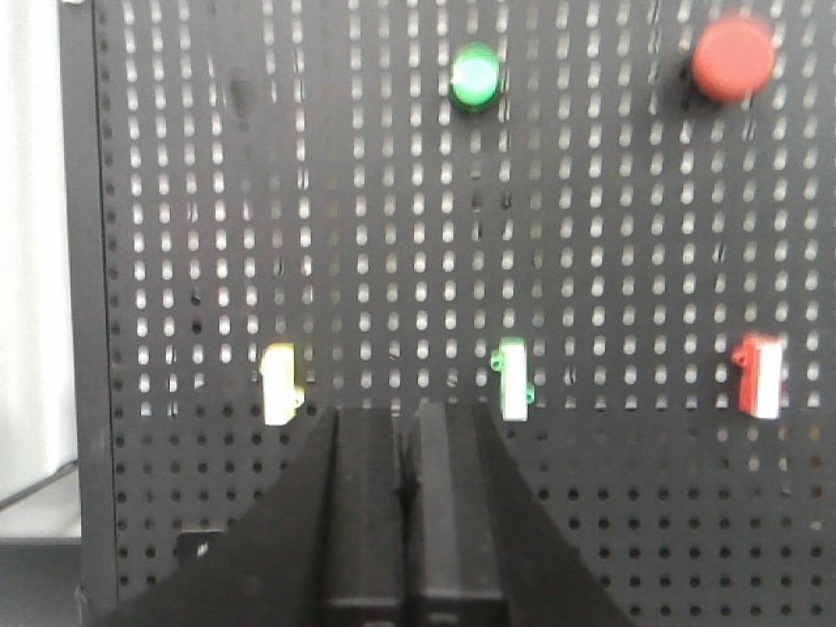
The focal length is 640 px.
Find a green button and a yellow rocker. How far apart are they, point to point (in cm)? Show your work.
Green button: at (473, 77), depth ~ 33.0 cm
Yellow rocker: at (277, 382), depth ~ 34.6 cm
Offset across the image ~ 18.8 cm
Depth offset = 34.6 - 33.0 = 1.6 cm
Distance = sqrt(offset across the image**2 + depth offset**2) = sqrt(18.8**2 + 1.6**2) = 18.9 cm
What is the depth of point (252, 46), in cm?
35.4
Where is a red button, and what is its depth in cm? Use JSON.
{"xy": [732, 59], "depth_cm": 31.9}
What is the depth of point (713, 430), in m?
0.346
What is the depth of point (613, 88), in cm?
34.6
